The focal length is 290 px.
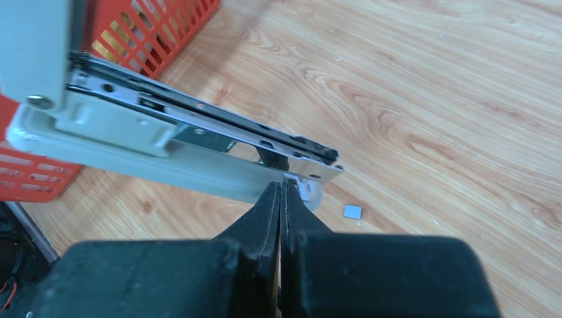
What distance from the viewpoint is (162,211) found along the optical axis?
1.137ft

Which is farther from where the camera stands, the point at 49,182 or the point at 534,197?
the point at 49,182

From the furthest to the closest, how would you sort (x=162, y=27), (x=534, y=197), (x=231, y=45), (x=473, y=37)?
(x=231, y=45) → (x=162, y=27) → (x=473, y=37) → (x=534, y=197)

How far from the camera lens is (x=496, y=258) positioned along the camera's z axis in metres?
0.263

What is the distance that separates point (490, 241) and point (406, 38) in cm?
25.0

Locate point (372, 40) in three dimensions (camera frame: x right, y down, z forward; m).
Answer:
(0.118, -0.153, 0.368)

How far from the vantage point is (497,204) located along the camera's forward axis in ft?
0.912

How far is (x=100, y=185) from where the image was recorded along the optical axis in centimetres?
37.7

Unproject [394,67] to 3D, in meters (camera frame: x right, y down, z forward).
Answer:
(0.138, -0.112, 0.349)

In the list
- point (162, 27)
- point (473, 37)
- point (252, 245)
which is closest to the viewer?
point (252, 245)

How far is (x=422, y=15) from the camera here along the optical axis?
366mm

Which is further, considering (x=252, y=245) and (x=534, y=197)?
(x=534, y=197)

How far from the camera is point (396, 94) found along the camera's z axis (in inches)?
13.27

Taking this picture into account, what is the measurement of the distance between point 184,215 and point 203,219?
0.025 meters

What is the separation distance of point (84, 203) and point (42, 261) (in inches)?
3.11

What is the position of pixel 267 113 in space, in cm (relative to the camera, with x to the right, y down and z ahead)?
(-1.7, -5.8, 36.3)

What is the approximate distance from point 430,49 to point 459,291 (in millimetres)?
386

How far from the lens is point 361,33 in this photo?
0.375 m

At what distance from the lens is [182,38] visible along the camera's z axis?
0.409 meters

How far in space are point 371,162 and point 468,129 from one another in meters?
0.108

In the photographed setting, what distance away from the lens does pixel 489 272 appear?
0.261 meters

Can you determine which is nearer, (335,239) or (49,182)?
(335,239)

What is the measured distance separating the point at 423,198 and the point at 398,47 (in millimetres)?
192
